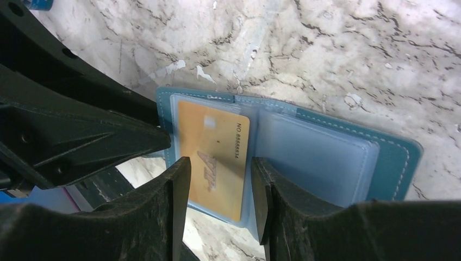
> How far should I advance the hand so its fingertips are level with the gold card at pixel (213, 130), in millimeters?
19 mm
